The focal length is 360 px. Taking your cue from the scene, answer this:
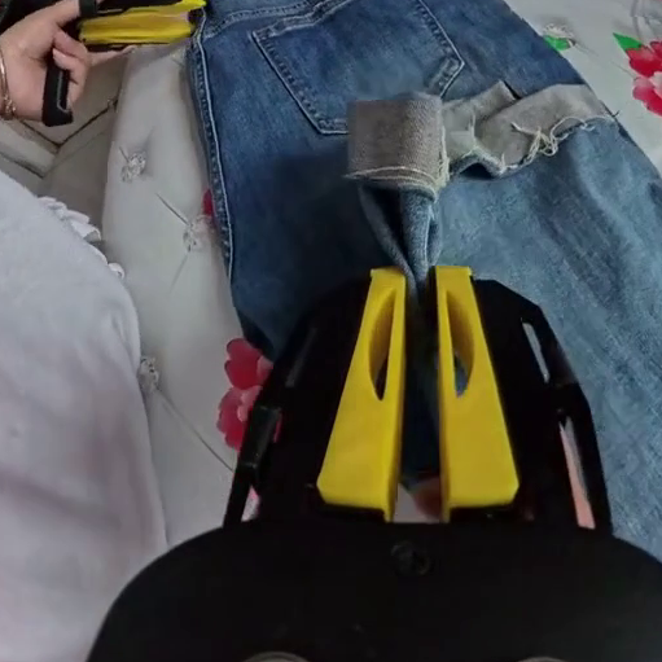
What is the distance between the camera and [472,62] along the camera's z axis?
0.203m

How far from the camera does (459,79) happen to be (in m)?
0.204

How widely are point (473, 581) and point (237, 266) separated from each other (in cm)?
20.6

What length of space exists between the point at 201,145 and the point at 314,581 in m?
0.293

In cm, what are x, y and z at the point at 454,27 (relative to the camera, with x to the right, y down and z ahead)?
(8.9, -23.9, 21.1)

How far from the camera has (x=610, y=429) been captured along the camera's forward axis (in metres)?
0.143

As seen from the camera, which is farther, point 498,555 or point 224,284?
point 224,284

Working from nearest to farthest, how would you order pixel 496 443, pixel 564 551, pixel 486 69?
pixel 564 551 → pixel 496 443 → pixel 486 69

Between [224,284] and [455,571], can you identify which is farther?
[224,284]

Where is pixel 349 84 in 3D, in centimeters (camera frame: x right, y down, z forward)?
(0.7, -17.8, 22.7)

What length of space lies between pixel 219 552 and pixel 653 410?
0.659 ft

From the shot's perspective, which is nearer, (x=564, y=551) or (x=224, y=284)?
(x=564, y=551)

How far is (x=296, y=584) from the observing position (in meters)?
0.048

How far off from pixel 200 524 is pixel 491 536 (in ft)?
0.707

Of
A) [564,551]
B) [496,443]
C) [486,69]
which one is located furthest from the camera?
[486,69]

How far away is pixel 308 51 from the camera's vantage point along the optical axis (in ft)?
0.789

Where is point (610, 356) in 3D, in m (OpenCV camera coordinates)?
(0.140, 0.018, 0.149)

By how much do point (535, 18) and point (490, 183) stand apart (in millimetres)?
196

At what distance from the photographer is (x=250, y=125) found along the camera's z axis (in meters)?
0.234

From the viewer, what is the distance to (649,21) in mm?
164

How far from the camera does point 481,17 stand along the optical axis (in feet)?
0.682

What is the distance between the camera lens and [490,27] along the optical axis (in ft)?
0.672

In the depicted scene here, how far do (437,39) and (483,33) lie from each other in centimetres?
4.0
